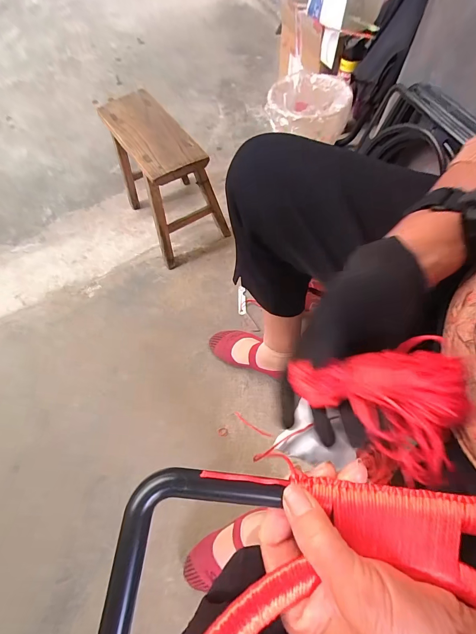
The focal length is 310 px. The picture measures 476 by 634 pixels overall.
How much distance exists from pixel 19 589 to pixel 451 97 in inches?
50.09

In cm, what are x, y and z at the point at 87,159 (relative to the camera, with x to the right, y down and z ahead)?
(-52.9, -55.4, 107.7)

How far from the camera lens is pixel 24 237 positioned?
38.19 inches

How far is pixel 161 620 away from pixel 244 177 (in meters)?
0.76

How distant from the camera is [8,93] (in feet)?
4.15

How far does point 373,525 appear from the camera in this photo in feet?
0.62

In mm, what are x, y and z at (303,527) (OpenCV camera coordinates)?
(36, 116, 168)

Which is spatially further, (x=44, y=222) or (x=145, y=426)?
(x=44, y=222)

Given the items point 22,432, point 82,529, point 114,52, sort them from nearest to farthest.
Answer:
point 82,529 < point 22,432 < point 114,52

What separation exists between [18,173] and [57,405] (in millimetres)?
879

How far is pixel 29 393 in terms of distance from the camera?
733 mm

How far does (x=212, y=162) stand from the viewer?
1.02 meters

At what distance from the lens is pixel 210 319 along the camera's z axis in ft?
2.63

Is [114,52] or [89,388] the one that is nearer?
[89,388]

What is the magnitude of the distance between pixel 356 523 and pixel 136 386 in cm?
62.3

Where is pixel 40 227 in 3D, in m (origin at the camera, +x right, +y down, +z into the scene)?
(-0.639, -0.291, 0.990)

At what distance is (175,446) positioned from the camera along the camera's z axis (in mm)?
685

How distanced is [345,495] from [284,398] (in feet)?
0.28

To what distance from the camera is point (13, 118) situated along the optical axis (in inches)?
46.59

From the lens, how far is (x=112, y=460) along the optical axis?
0.67 m

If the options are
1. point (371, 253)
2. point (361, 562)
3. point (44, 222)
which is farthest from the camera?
point (44, 222)

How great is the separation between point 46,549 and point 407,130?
1176mm
